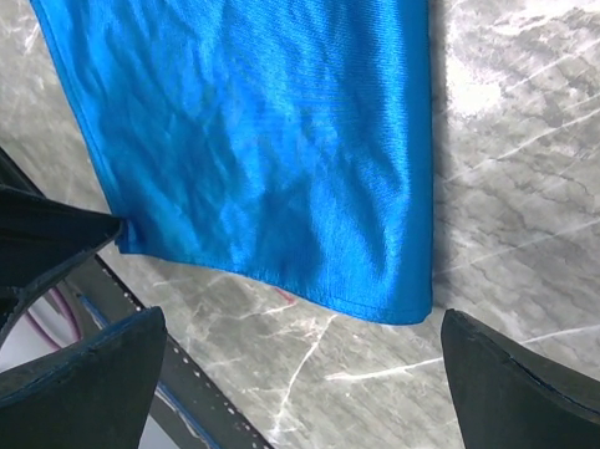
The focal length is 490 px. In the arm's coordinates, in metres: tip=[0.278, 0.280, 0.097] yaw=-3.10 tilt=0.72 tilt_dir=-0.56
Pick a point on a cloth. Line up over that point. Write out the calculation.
Cloth: at (249, 101)
Going straight down, the gripper lands at: (404, 242)
Offset right in the image ≈ -0.089 m
Offset up in the image ≈ 0.044 m
Image right, in the arm's axes = (cos(yaw), sin(yaw)) = (cos(-3.10), sin(-3.10)) = (-0.999, -0.042)
Image up, in the arm's axes = (-sin(yaw), cos(yaw)) = (0.042, -0.999)
Move = offset right × image right + offset up × image up = -0.089 × (-0.999, -0.042) + 0.044 × (0.042, -0.999) = (0.091, -0.040) m
Target = tip + move = (0.278, 0.280) + (0.091, -0.040) = (0.369, 0.240) m
Distance to move = √(0.091² + (-0.040)²) = 0.099 m
Lined up already (within 0.02 m)? 0.099 ≥ 0.02, so no
